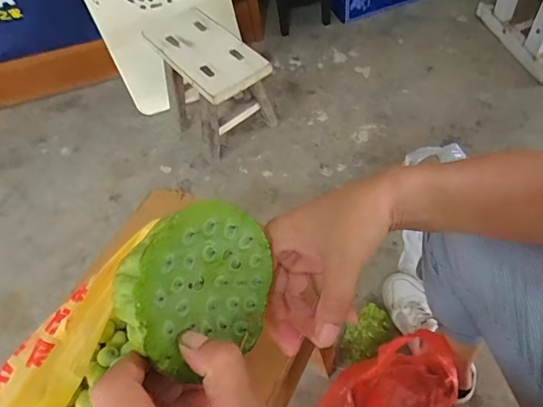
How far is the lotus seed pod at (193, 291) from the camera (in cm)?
24.7
